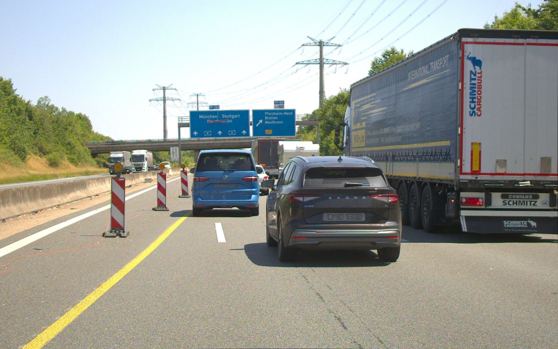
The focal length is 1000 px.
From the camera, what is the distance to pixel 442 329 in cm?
901

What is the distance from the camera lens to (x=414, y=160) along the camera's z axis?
2349 centimetres

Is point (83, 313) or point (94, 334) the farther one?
point (83, 313)

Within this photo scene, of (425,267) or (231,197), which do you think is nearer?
(425,267)

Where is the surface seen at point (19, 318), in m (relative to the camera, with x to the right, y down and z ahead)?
(-2.32, 1.32, 8.97)

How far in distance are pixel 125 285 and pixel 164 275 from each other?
1.17m

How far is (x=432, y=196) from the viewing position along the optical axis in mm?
21839

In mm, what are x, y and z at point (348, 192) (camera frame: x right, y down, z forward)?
(1006, 300, 13954)

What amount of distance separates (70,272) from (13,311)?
3.95 metres

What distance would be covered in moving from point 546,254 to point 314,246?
15.5ft

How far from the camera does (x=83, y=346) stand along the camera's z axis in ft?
26.7

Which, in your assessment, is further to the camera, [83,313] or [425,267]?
[425,267]

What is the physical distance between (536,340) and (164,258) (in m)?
7.88

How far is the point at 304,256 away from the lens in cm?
1453

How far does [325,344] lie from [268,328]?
2.86 feet

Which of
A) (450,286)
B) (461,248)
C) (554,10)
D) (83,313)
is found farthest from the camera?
(554,10)

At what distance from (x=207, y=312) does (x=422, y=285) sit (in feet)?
11.5

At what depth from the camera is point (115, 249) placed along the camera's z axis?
16.9 m

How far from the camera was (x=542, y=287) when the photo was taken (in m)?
12.2

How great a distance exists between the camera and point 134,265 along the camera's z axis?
14337 mm

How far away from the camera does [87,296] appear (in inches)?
441

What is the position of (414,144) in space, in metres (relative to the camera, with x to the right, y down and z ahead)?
(3.26, -0.61, 23.59)

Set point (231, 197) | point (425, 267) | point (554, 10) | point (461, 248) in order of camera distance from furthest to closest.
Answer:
point (554, 10)
point (231, 197)
point (461, 248)
point (425, 267)
